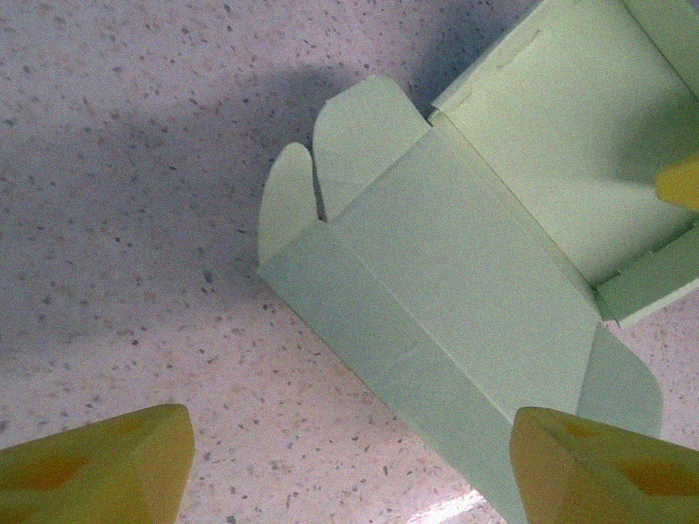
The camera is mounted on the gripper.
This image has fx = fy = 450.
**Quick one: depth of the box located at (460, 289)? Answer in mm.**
188 millimetres.

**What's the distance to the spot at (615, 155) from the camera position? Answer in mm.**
245 millimetres.

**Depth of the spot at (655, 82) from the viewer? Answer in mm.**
230 millimetres.

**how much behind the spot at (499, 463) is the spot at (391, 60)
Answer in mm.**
100 millimetres.

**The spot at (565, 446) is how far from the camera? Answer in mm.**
72 millimetres.

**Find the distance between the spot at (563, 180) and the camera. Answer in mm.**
256 millimetres.

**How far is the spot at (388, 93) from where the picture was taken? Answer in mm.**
199 millimetres.

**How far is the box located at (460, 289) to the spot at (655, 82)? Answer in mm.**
158 millimetres.

